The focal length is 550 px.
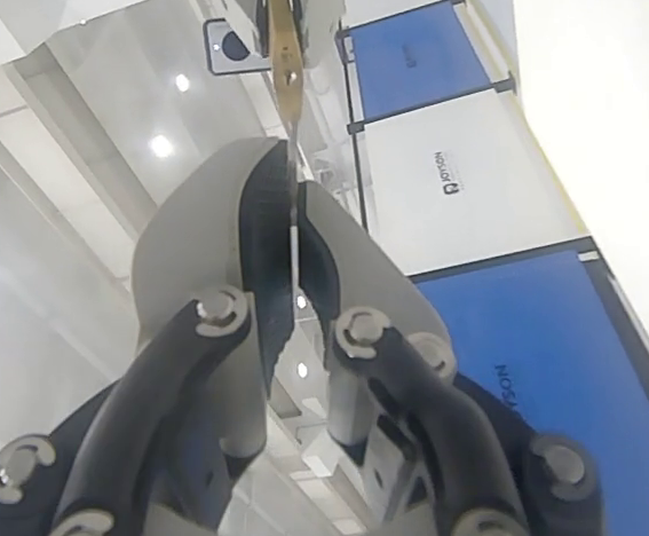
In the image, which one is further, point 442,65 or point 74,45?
point 74,45

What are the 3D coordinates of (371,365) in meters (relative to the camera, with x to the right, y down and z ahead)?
(0.007, 0.015, 0.090)

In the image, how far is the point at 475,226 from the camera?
9.332ft

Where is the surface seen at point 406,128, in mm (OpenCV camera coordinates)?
(535, -899, 3488)

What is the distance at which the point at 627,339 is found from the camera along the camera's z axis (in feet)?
7.459

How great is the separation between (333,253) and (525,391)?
2.341 m

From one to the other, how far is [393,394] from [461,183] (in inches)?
122.67

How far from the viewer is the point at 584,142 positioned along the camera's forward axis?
0.585m

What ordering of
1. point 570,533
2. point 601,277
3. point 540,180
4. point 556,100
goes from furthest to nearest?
1. point 540,180
2. point 601,277
3. point 556,100
4. point 570,533

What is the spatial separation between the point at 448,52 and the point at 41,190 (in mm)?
3197

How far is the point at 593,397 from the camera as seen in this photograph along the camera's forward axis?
85.26 inches

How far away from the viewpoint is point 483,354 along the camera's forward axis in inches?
94.52

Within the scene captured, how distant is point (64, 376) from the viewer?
4030mm

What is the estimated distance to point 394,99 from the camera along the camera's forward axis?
3.720 m

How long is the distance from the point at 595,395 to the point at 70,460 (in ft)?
7.844

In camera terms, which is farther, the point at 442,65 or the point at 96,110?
the point at 96,110

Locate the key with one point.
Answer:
(295, 221)

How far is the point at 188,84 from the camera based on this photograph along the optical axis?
5158 mm
